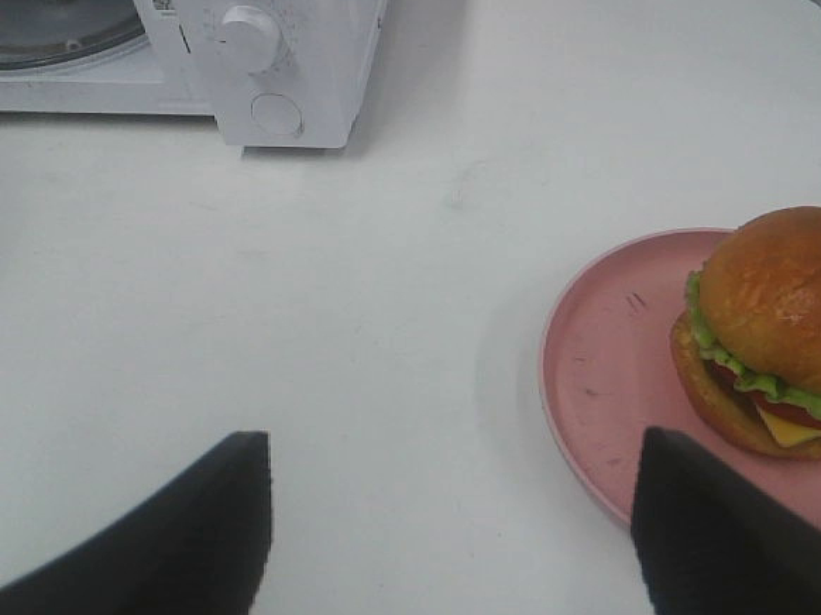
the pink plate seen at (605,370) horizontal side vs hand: right
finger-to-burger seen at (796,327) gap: 21.9 centimeters
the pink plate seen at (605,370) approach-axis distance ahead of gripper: 24.6 centimeters
